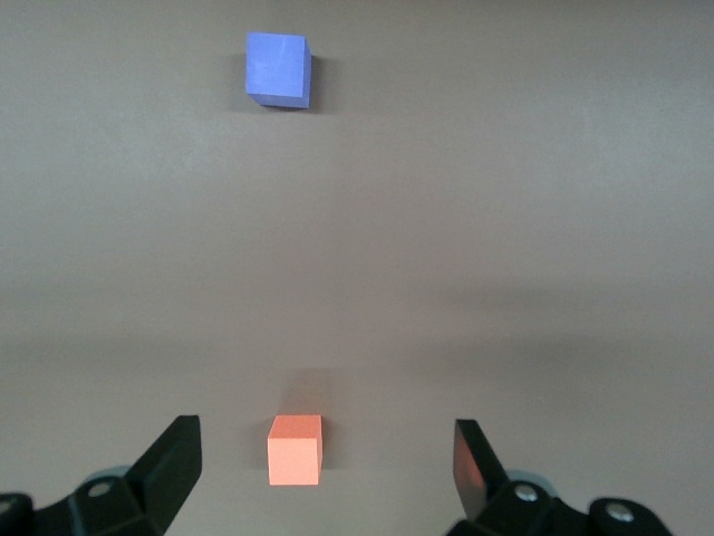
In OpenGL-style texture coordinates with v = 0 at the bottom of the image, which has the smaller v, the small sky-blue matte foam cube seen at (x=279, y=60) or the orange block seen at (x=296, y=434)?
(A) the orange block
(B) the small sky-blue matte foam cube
A

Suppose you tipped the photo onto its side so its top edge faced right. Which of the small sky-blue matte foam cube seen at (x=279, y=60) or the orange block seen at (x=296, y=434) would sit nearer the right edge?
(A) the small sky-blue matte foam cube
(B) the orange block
A

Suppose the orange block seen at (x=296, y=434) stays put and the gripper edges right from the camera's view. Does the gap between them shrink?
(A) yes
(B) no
B

